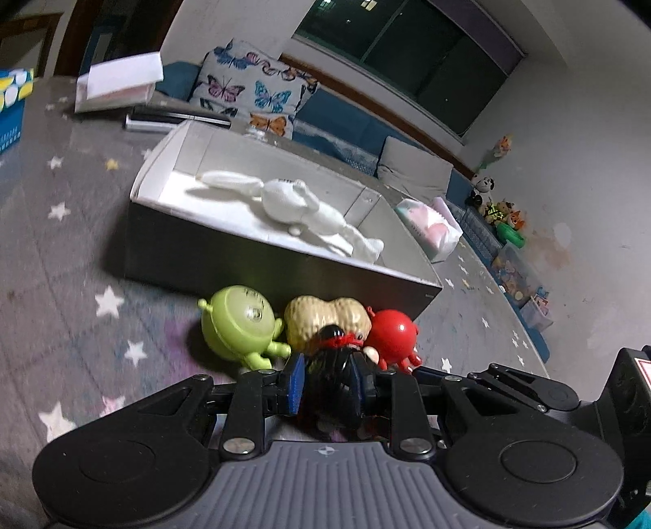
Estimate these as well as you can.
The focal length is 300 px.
The camera is separated from the green one-eyed monster toy at <240, 328> by 0.171 m.
The white folded paper box at <118, 79> appears at a camera distance of 0.273 m.
Between the white rabbit toy at <293, 206> and the white-lined box at <171, 248>, the lens is nearest to the white-lined box.
